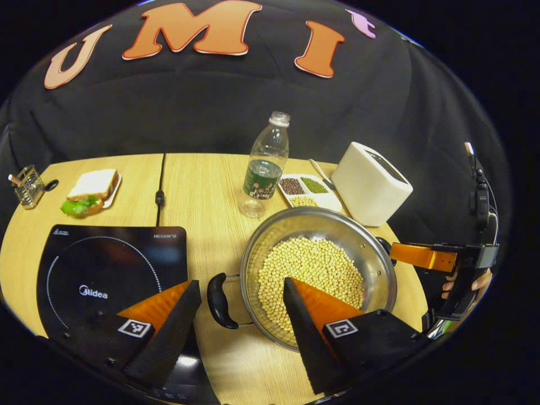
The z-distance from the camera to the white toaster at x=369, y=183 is 368 millimetres.
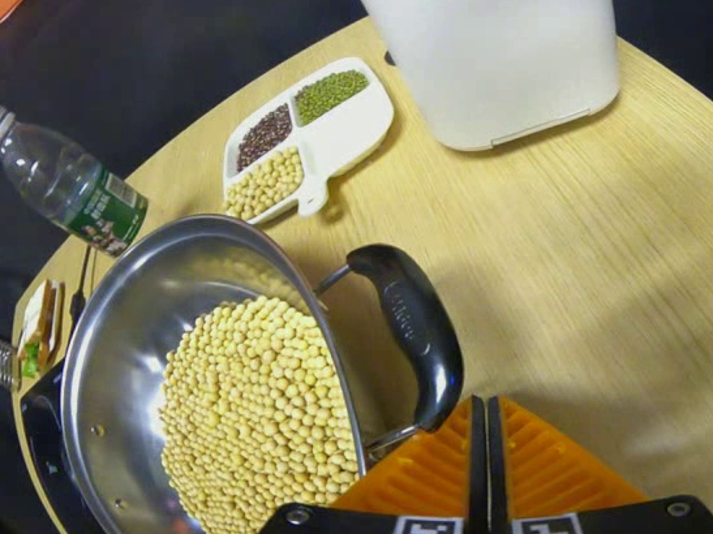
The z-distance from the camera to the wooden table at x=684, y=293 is 134 millimetres.
